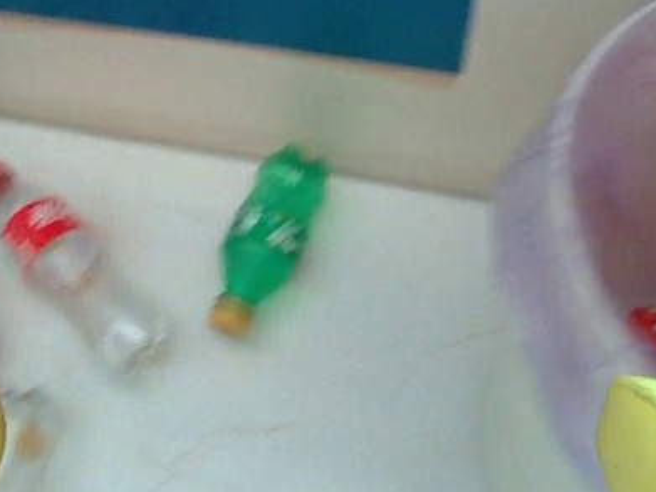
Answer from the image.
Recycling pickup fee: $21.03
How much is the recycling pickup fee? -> The recycling pickup fee is $21.03.
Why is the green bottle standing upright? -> It isn't; it's lying on its side.
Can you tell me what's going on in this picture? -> It's a blurry view of plastic bottles lying on a pale, marble-like surface beside a container with a translucent purplish covering.
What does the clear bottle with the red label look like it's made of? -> It looks like it's made of clear plastic.
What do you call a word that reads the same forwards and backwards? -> A word that reads the same in both directions is called a palindrome.
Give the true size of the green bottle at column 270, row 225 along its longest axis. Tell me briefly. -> Looks like 16.0 cm.
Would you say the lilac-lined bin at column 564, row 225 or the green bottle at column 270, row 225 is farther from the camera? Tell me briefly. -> The green bottle.
